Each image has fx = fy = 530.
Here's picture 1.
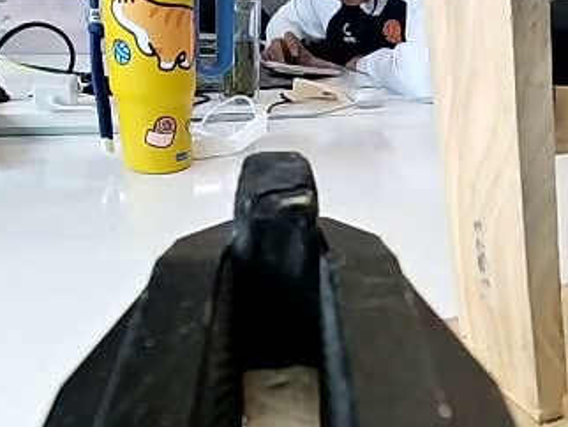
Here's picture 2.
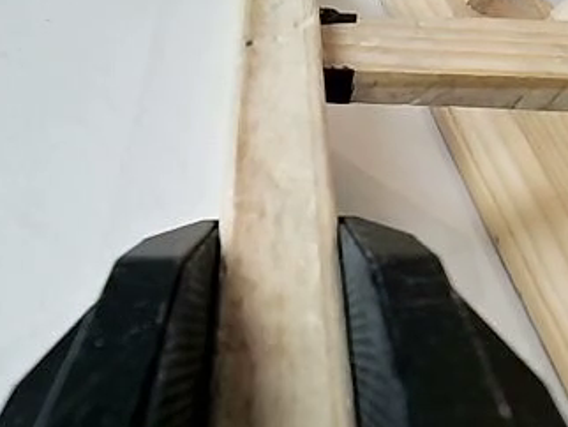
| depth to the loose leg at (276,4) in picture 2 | 136 mm |
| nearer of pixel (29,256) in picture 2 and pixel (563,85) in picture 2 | pixel (29,256) in picture 2 |
